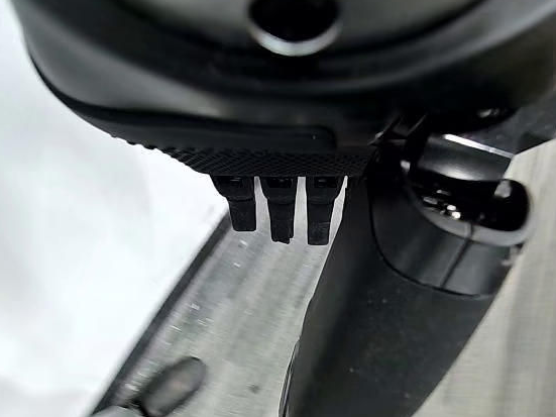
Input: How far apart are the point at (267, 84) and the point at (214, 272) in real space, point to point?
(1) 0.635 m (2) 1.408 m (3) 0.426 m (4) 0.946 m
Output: (1)
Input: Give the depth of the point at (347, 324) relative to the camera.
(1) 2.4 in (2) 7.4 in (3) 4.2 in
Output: (1)
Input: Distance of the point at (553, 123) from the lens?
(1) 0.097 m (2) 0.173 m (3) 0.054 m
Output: (3)
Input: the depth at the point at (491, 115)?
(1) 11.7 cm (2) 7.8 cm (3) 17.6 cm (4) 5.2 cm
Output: (4)
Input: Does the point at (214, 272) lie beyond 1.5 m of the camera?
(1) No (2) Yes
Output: (1)
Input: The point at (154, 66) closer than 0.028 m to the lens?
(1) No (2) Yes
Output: (1)
